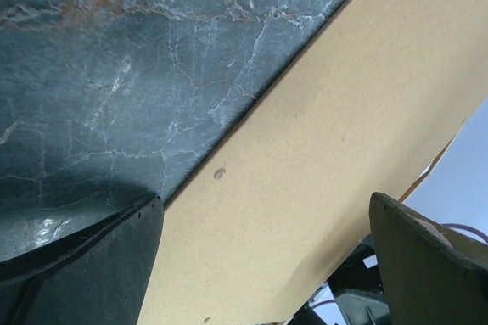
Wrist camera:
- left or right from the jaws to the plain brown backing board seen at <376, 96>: Right
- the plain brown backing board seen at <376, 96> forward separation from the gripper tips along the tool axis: 9.3 cm
